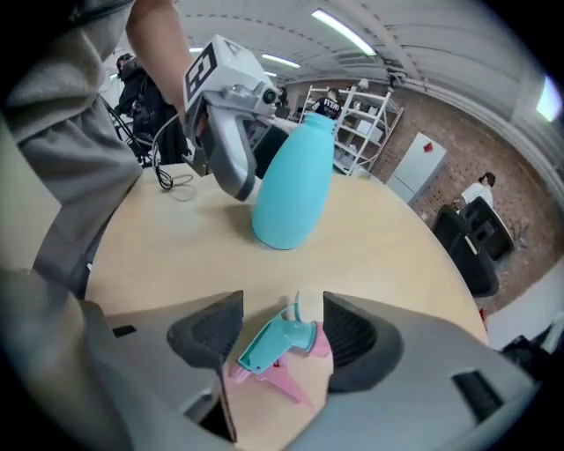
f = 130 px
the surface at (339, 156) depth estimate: 3.22 meters
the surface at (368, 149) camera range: 2.47 meters
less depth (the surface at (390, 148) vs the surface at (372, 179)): The surface at (390, 148)
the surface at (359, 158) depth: 2.64 meters
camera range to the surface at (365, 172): 2.50 meters
